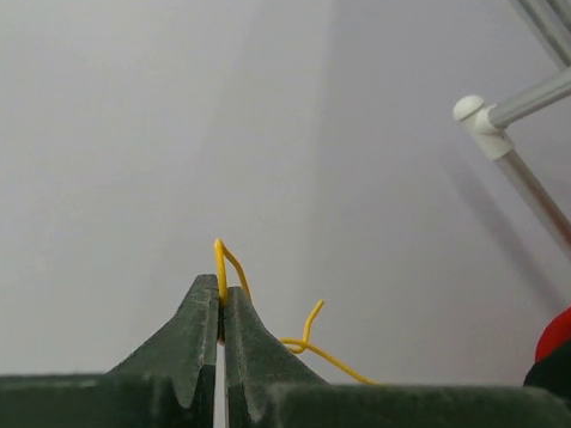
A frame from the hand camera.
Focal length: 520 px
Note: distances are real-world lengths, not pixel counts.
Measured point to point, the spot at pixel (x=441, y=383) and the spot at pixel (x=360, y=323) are 106 millimetres apart.
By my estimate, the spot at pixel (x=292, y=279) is 527 millimetres from the camera.
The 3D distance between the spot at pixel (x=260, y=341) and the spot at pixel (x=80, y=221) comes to 431 millimetres.
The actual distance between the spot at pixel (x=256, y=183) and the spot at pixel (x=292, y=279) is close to 104 millimetres.
